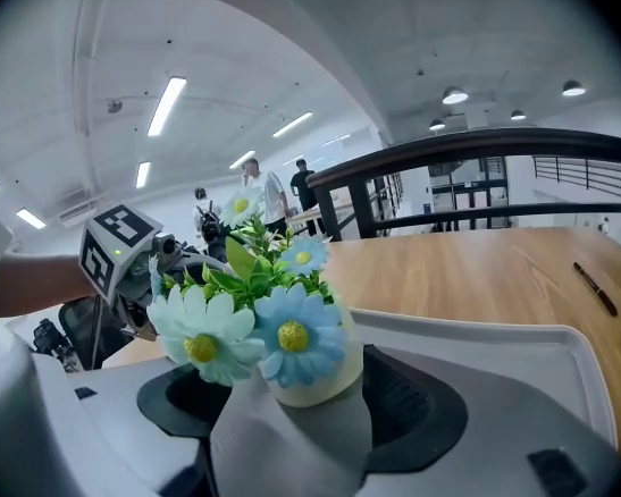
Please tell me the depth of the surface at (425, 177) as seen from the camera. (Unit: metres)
5.676m

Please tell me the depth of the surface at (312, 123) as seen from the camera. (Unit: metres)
4.445m

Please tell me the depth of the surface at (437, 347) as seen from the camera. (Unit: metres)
0.139m

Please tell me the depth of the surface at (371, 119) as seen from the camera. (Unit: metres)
3.000m

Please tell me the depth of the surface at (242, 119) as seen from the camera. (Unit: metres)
3.888m

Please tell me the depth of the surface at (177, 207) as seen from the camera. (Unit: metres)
4.494m

